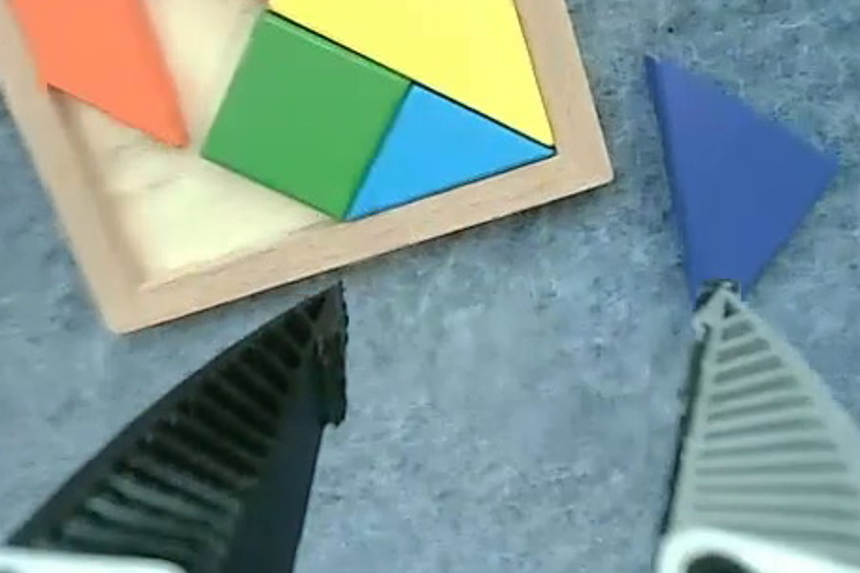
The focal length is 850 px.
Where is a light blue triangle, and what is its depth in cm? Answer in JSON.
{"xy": [446, 153], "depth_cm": 18.6}
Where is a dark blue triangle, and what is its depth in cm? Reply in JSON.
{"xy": [728, 180], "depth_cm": 18.3}
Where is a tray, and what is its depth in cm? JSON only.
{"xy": [106, 247], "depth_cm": 19.7}
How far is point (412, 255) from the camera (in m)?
0.201
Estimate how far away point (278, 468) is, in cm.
9.9
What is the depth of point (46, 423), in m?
0.218
